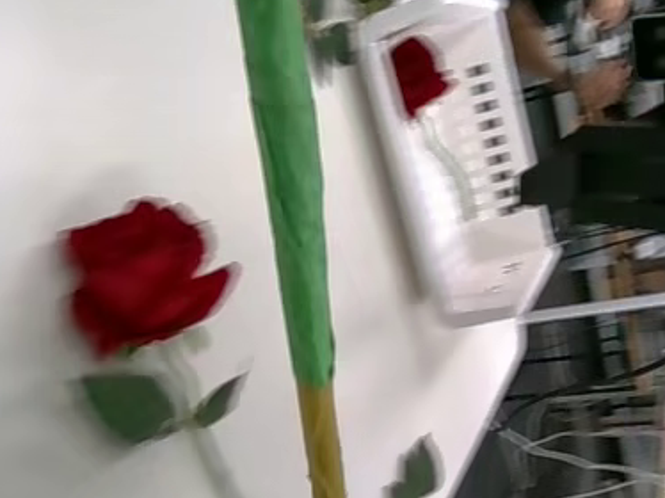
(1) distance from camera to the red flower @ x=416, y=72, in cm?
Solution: The depth is 79 cm.
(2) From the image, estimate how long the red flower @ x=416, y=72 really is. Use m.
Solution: That's around 0.07 m.
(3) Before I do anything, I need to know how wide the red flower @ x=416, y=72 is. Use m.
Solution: My estimate is 0.05 m.
